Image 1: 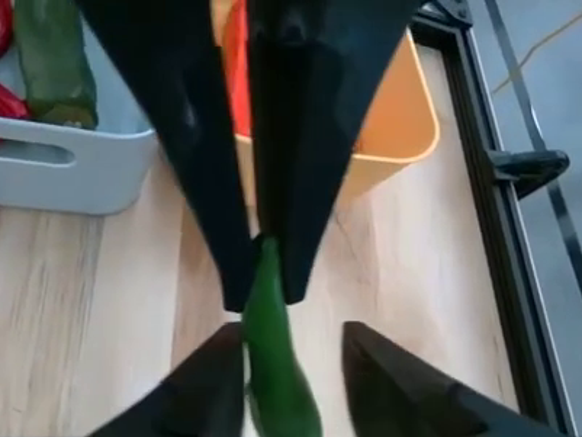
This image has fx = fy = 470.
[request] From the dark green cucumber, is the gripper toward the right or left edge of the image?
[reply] Right
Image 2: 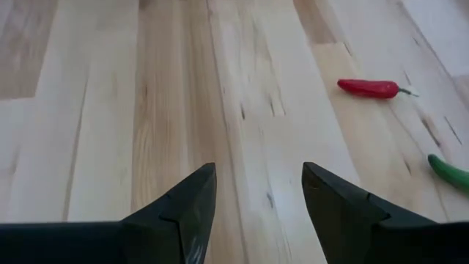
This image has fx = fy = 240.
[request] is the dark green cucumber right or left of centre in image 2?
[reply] Right
